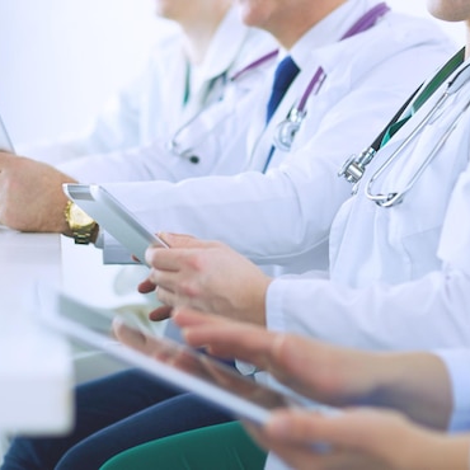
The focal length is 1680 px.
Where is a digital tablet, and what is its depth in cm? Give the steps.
Pixel: (165, 358)
Edges: (38, 300), (328, 409)
Size in the image = √((328 - 38)² + (409 - 300)²) = 310 px
Actual size ≈ 22.9 cm
Depth = focal length × actual size / size in the image = 1680 × 22.9 / 310 = 124.1 cm
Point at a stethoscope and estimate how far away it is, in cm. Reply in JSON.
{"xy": [451, 88], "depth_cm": 167.4}
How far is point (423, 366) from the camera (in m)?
1.335
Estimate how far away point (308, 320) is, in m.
1.523
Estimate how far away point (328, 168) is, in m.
1.996
